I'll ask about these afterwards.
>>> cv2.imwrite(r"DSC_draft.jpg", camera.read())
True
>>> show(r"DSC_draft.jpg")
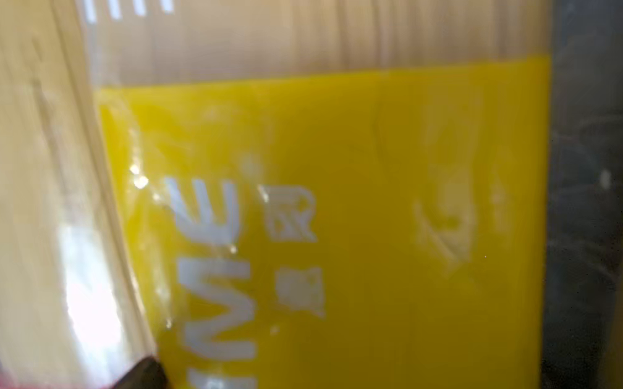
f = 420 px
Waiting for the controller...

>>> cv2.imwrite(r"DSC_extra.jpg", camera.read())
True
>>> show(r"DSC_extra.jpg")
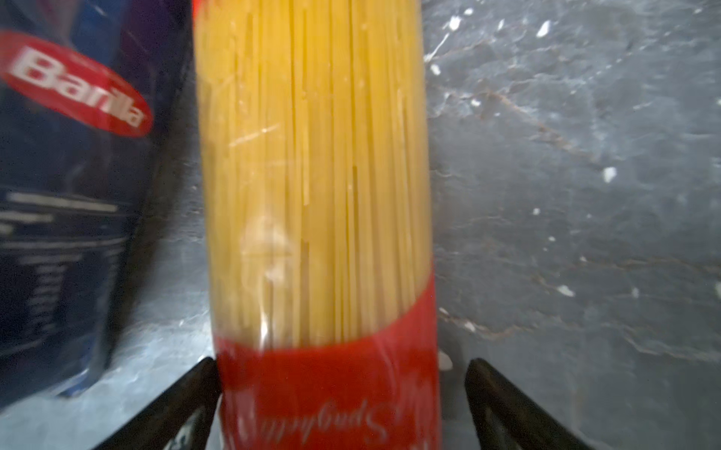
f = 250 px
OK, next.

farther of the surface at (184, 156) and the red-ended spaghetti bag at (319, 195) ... the surface at (184, 156)
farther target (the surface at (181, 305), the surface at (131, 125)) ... the surface at (181, 305)
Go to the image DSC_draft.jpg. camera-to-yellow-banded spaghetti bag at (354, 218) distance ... 6.7 cm
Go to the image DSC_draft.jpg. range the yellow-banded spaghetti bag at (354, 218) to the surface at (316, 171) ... 1.0 cm
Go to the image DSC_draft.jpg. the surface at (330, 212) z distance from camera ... 6.8 cm
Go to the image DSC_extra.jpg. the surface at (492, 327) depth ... 10.1 cm
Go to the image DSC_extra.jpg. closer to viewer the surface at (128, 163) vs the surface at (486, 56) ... the surface at (128, 163)
